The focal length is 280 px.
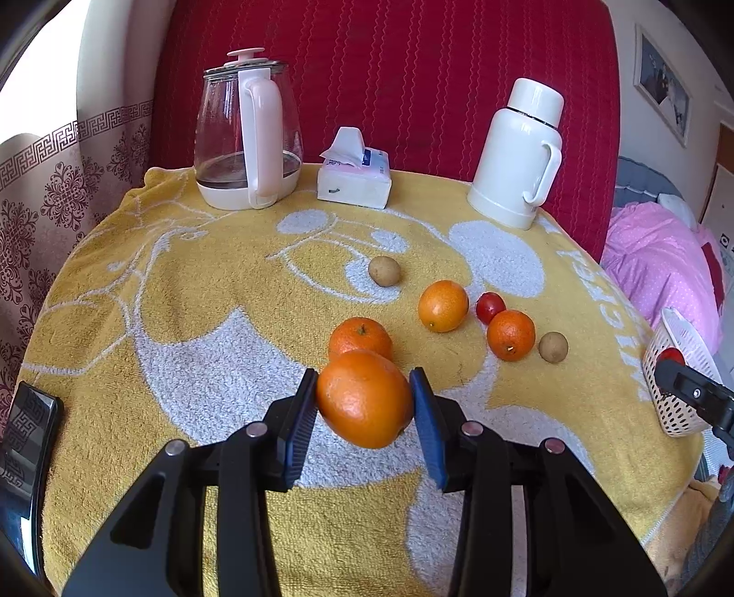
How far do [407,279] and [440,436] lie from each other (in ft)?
0.632

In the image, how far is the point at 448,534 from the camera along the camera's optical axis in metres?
0.110

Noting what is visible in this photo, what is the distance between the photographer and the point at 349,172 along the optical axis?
325mm

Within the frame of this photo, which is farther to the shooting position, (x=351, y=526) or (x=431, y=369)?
(x=431, y=369)

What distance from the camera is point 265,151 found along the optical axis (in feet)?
0.777

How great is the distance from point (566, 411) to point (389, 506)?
0.522 feet

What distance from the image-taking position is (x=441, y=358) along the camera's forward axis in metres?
0.199

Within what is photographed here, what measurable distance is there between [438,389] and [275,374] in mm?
108

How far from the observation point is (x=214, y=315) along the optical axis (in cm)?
19.4

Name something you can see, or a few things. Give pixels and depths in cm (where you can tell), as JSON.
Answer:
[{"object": "yellow towel", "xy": [183, 284], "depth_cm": 20.8}, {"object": "small tomato", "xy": [490, 306], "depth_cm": 22.1}, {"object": "white thermos", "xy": [520, 154], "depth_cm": 32.4}, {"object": "phone", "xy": [23, 449]}, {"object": "tissue pack", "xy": [354, 177], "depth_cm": 32.9}, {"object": "glass kettle", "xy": [248, 138]}]

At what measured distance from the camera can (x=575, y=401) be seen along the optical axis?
0.179m

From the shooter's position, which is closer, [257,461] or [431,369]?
[257,461]

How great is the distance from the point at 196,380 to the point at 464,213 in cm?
40.4

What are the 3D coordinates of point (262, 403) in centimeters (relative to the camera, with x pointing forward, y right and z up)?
(15.4, -6.1, -6.0)

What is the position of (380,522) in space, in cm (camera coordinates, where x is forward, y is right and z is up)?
(11.4, 0.9, -11.4)

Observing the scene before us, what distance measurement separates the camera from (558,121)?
0.292 metres

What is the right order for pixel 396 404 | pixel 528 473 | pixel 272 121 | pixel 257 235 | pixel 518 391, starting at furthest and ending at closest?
pixel 257 235 > pixel 272 121 > pixel 518 391 > pixel 396 404 > pixel 528 473

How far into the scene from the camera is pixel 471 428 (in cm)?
7.5
